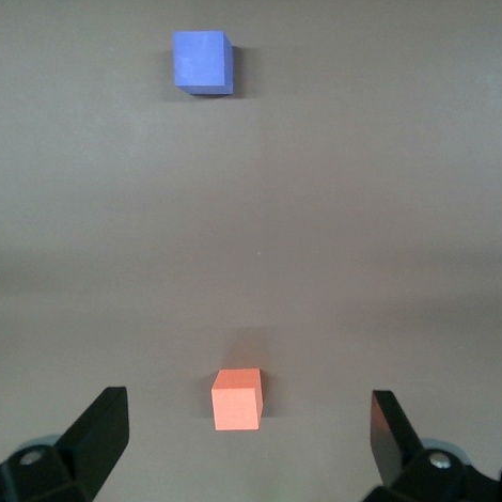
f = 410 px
1. How far forward along the tool axis does the orange block located at (236, 399) sit relative to the gripper's fingertips, in metres? Round it. Just the number.
0.38
2. What distance is the purple block located at (202, 61) from the robot's fingertips, in metres? Round it. Just the number.
0.43
3. Lining up with the orange block located at (236, 399) — what's the left/right and up/down move for the gripper, in metres? Round it. Just the number. Positive means right and down.
[-0.05, 0.20]
